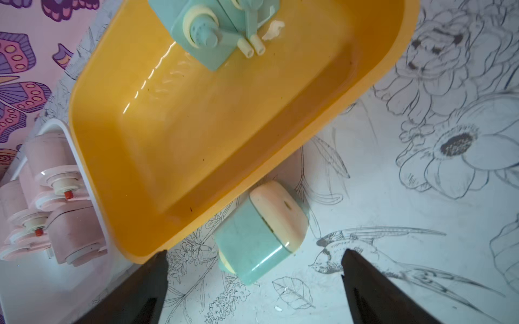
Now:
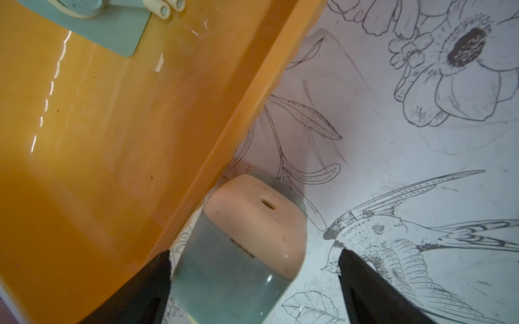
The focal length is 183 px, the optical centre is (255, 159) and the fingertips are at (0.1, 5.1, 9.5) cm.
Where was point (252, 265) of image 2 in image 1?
[271, 236]
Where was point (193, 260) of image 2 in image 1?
[235, 222]
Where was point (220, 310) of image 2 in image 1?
[243, 256]
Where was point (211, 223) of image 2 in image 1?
[253, 204]
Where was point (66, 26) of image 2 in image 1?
[183, 47]
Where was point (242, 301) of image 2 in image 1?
[259, 255]
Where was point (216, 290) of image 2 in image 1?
[244, 243]
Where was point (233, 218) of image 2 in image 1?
[266, 205]
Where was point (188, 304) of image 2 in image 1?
[225, 246]
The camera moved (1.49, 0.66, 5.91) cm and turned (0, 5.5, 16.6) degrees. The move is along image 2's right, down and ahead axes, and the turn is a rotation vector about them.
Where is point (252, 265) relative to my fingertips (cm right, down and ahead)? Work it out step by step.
In image 1: (271, 236)
Lens distortion: small
Without the rotation = (271, 236) rotated by (0, -5.5, -16.6) degrees = (275, 230)
Shift in y = 230 - 265 = -35 px
Pixels from centre = 230 - 159 = 71 px
Depth = (focal length · move down - pixels from centre · move ahead) / shift = (183 · 0.66 - 71 · 5.91) / (-35) = (120.78 - 419.61) / (-35) = -298.83 / (-35) = 8.5 cm
Right of the camera ≈ -0.1 cm
Down from the camera ≈ 4.6 cm
Offset = (right, down, depth) - fingertips = (-0.1, 4.6, 8.5) - (0.1, 5.1, 9.5) = (-0.2, -0.5, -1.0) cm
Between the fingers? yes
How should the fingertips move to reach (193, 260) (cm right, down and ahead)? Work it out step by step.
In image 1: (235, 222)
Lens distortion: small
Without the rotation = (235, 222) rotated by (0, -5.5, -16.6) degrees = (236, 228)
Shift in x = 236 - 193 = 43 px
Pixels from centre = 236 - 255 = -19 px
Depth = (focal length · move right - pixels from centre · move ahead) / shift = (183 · 1.49 - (-19) · 5.91) / 43 = (272.67 - (-112.29)) / 43 = 384.96 / 43 = 9.0 cm
Right of the camera ≈ -3.0 cm
Down from the camera ≈ 4.6 cm
Offset = (right, down, depth) - fingertips = (-3.0, 4.6, 9.0) - (0.1, 5.1, 9.5) = (-3.1, -0.5, -0.5) cm
Between the fingers? maybe
